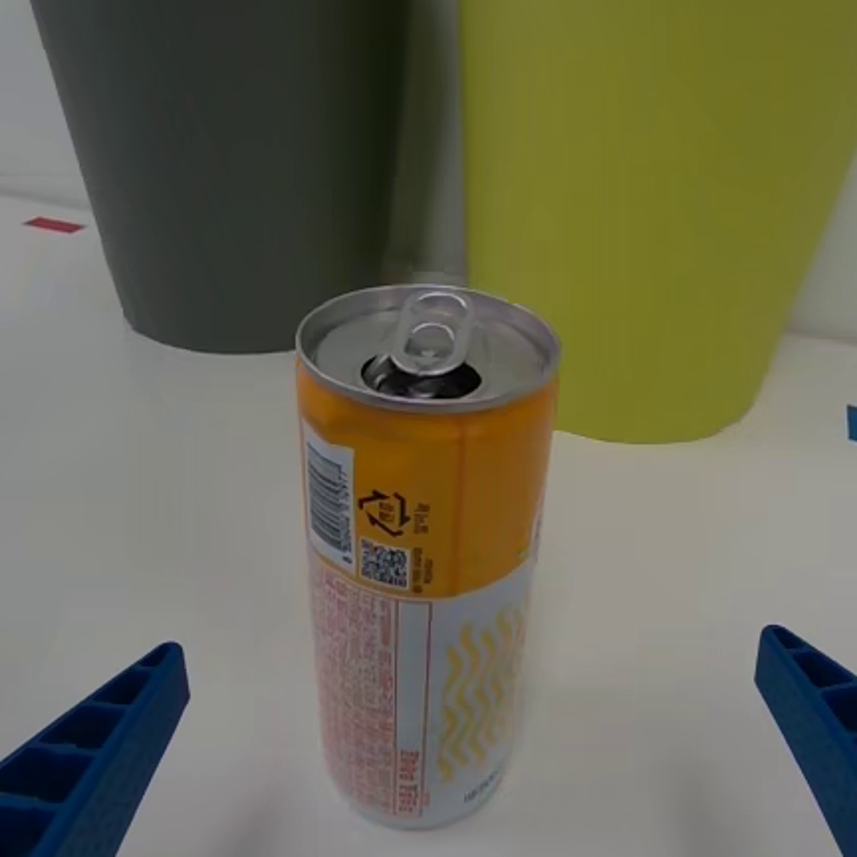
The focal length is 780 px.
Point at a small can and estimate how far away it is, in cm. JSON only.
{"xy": [423, 550], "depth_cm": 14.5}
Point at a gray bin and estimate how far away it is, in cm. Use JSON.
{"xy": [229, 96], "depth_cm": 34.3}
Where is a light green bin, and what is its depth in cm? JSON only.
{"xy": [673, 135], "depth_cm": 28.6}
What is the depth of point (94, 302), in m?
0.468
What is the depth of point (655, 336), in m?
0.340
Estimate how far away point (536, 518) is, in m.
0.161
